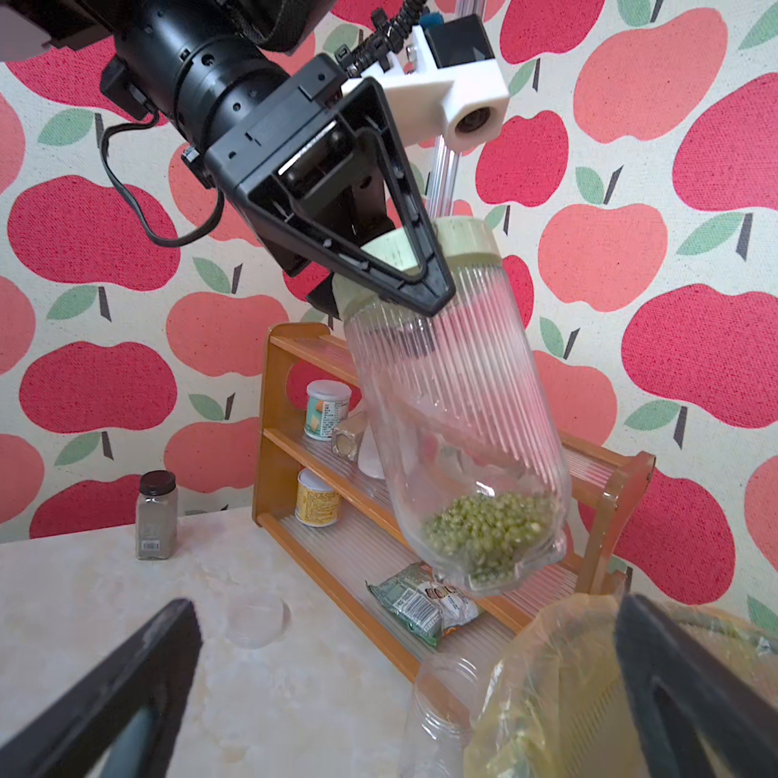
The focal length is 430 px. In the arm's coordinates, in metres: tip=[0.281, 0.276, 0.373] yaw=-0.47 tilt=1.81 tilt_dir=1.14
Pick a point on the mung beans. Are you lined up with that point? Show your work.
Mung beans: at (490, 532)
Going straight down, the gripper lands: below the image
Offset right in the image ≈ 0.037 m
Offset up in the image ≈ 0.069 m
Image right, in the arm's axes = (cos(yaw), sin(yaw)) = (cos(-0.47), sin(-0.47)) = (0.892, -0.453)
Image up, in the arm's axes = (-sin(yaw), cos(yaw)) = (0.453, 0.892)
Move = offset right * image right + offset up * image up = 0.037 * (0.892, -0.453) + 0.069 * (0.453, 0.892) = (0.064, 0.045) m
New position = tip + move = (0.281, 0.276) + (0.064, 0.045) = (0.345, 0.321) m
Distance to move = sqrt(0.064^2 + 0.045^2) = 0.078 m
Lined up (within 0.02 m)? 0.078 >= 0.02, so no
